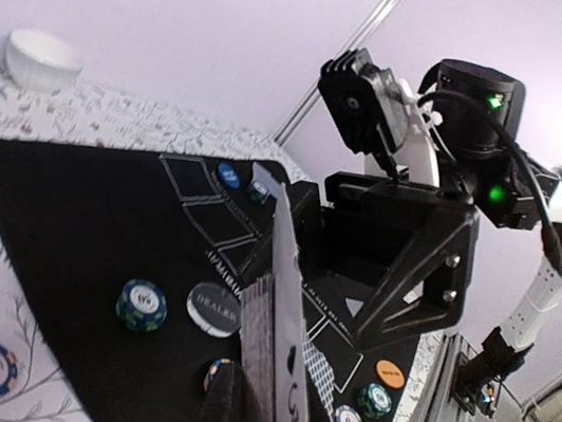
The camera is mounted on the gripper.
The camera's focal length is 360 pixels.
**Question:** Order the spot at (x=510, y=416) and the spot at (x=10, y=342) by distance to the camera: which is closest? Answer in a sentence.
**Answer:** Measured from the camera, the closer of the spot at (x=510, y=416) and the spot at (x=10, y=342) is the spot at (x=10, y=342).

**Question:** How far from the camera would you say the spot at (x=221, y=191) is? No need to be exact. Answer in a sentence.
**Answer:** The distance between the camera and the spot at (x=221, y=191) comes out to 55 cm.

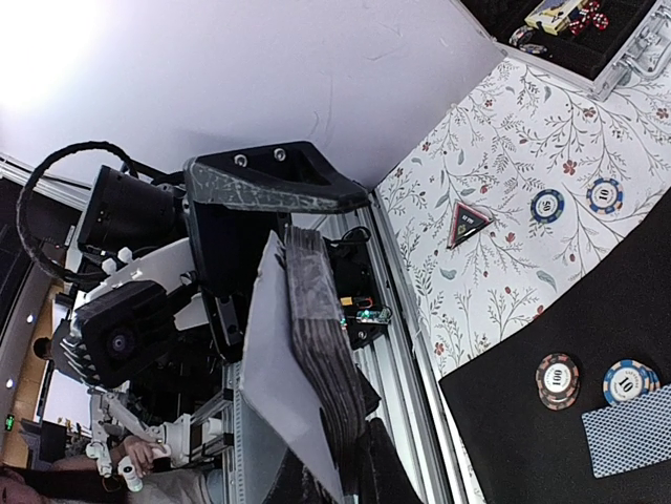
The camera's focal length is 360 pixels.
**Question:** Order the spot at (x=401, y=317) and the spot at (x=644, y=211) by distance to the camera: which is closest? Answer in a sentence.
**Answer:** Measured from the camera, the closer of the spot at (x=401, y=317) and the spot at (x=644, y=211) is the spot at (x=644, y=211).

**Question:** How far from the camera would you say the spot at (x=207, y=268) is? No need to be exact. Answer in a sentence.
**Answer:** The distance between the camera and the spot at (x=207, y=268) comes out to 17 cm.

